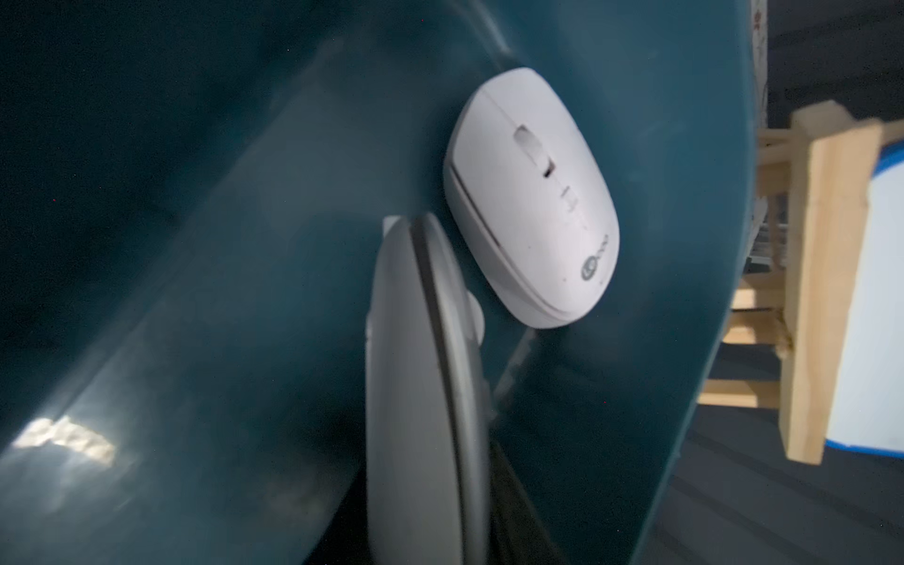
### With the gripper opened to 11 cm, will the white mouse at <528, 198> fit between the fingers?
Yes.

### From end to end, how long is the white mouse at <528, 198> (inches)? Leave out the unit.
3.2

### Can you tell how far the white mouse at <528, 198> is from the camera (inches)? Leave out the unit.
3.8

